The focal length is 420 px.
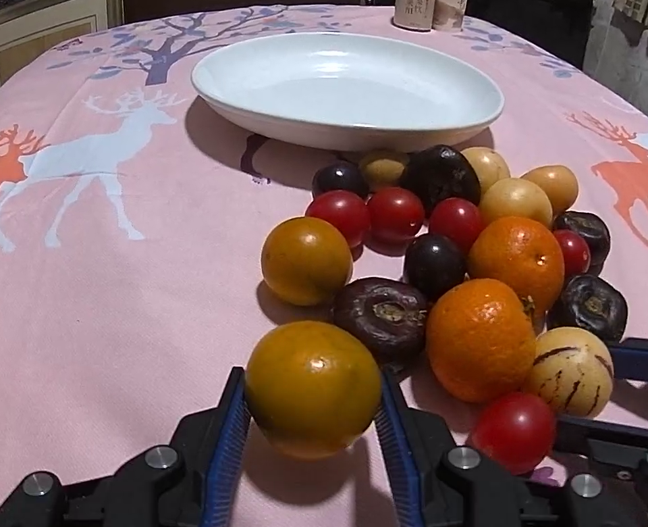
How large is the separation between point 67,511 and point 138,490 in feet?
0.057

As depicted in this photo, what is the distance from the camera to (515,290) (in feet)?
0.526

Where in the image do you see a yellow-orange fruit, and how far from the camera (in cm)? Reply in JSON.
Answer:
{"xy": [312, 386], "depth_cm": 9.6}

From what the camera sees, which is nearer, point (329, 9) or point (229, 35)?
point (229, 35)

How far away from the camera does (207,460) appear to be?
0.253 feet

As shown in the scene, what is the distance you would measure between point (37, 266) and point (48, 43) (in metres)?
1.403

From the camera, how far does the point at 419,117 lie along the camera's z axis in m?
0.315

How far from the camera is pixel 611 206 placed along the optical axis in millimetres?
264

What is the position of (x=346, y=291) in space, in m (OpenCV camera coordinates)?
(0.009, 0.011, 0.165)

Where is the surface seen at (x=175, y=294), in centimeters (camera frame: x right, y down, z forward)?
(-6.8, 1.4, 18.1)

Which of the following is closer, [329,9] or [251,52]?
[251,52]

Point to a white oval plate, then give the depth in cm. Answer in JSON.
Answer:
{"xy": [347, 92], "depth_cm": 34.5}

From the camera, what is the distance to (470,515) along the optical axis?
60mm

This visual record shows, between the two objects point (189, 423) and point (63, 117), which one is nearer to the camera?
point (189, 423)

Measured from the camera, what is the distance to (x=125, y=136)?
29.1 centimetres

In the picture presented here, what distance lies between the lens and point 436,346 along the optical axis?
0.140m

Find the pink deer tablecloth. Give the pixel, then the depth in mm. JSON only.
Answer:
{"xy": [46, 345], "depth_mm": 152}

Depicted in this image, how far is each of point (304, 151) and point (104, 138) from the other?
0.160 meters

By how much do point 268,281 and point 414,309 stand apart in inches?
2.35

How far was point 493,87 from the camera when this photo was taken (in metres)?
0.312
